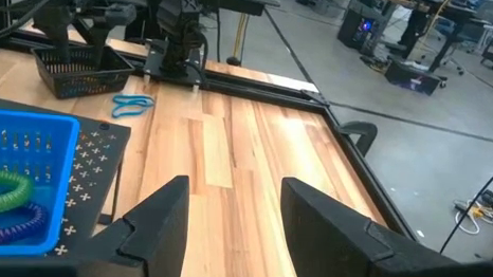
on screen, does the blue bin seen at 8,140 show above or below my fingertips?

The blue bin seen at 8,140 appears above the fingertips in the picture.

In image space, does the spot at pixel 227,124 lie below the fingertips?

No.

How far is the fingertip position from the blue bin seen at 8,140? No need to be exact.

The gap is 20 centimeters.

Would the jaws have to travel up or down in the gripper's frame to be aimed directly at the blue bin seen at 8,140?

Shift down.

